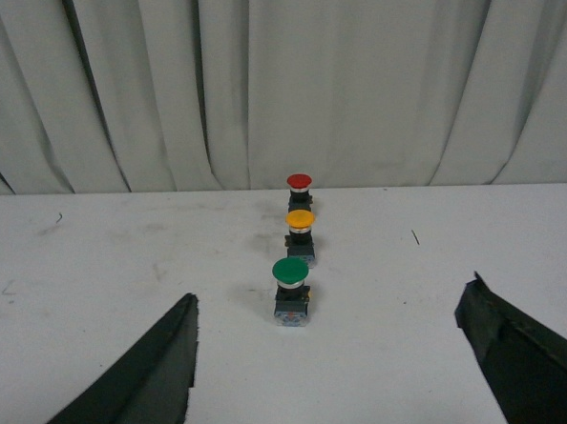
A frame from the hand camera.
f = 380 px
What's the additional depth of pixel x=408, y=185 compared with the yellow button at pixel x=300, y=232? Answer in cm. No need to be exact. Leave out the unit.
22
